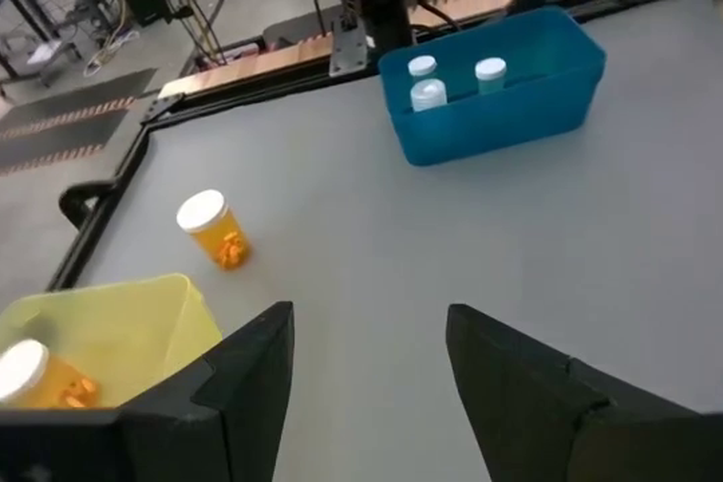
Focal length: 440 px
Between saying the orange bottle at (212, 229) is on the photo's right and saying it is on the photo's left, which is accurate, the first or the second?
The second
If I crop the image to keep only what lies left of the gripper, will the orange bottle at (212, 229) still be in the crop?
Yes
